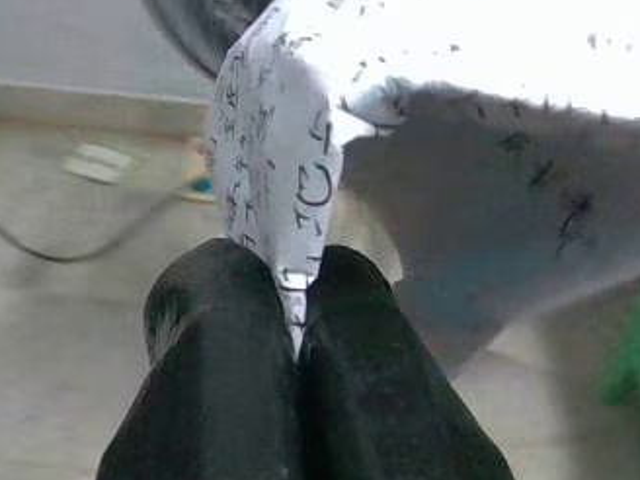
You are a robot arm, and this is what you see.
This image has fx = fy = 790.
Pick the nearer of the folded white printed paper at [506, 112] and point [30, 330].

The folded white printed paper at [506, 112] is closest.

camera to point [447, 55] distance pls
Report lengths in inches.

Close to 3 in.

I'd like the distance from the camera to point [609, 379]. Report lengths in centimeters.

Roughly 105 cm.

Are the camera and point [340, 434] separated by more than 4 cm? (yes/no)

Yes

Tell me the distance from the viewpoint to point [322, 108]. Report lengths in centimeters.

Roughly 7 cm from the viewpoint.

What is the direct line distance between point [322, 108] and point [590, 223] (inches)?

Around 2 in, point to point.

